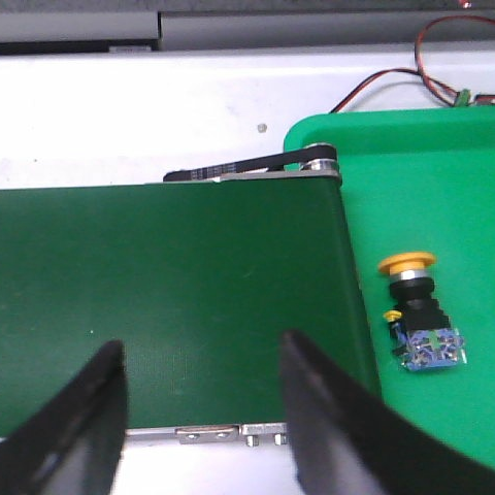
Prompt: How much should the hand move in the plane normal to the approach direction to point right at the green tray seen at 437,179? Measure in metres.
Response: Go 0.186 metres to the right and 0.030 metres down.

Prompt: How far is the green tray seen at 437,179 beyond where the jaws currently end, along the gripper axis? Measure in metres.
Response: About 0.299 metres along the axis.

